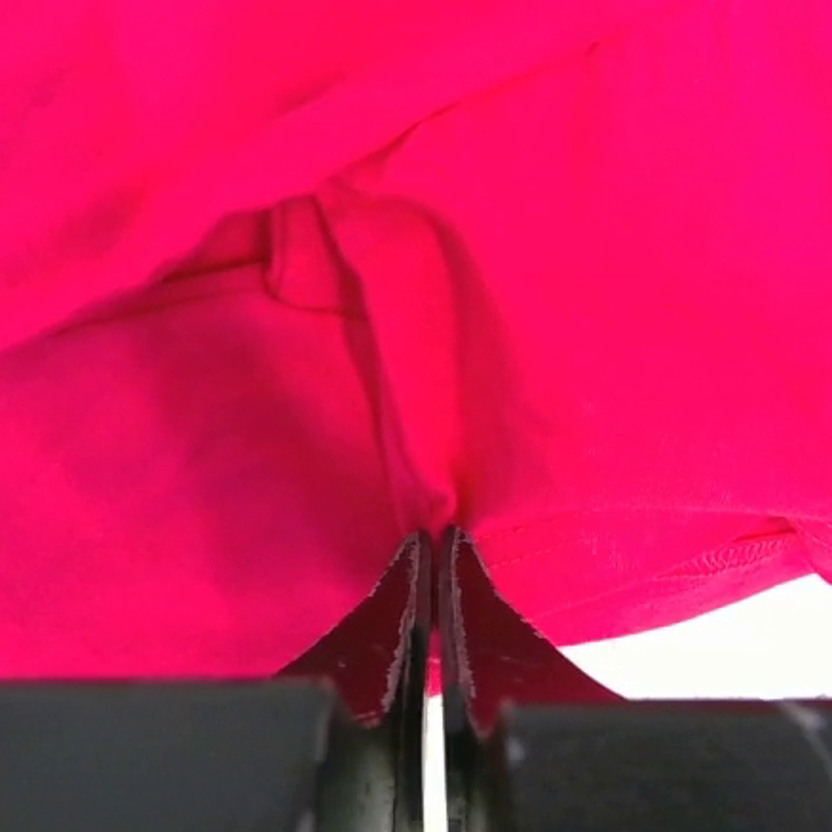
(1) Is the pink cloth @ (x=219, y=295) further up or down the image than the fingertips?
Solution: up
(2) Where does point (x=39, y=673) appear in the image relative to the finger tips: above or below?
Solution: below
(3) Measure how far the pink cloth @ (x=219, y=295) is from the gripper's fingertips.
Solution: 63 millimeters
